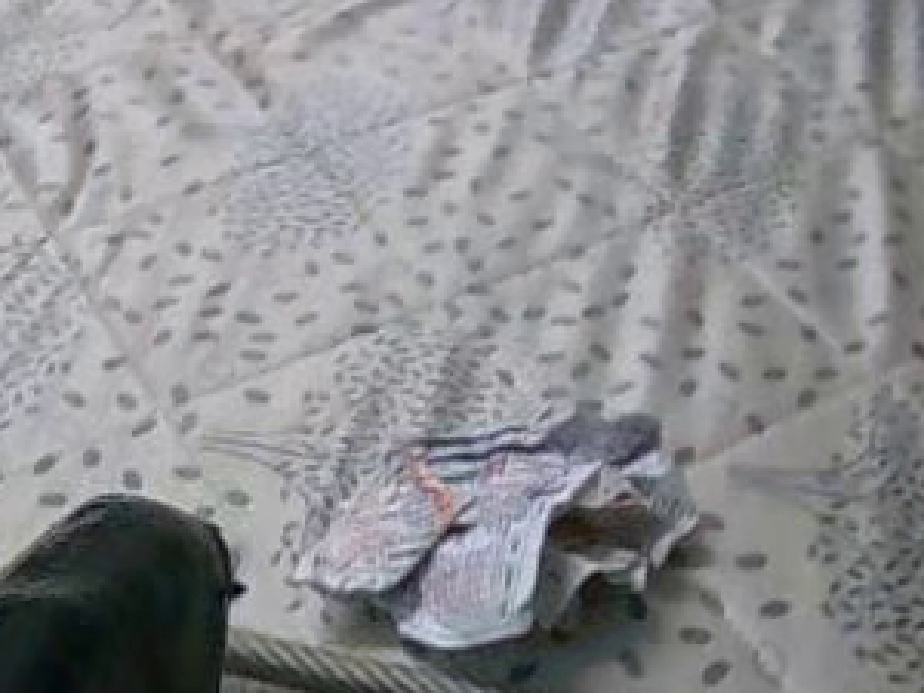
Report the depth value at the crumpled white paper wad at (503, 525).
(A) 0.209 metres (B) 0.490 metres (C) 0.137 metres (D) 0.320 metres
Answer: D
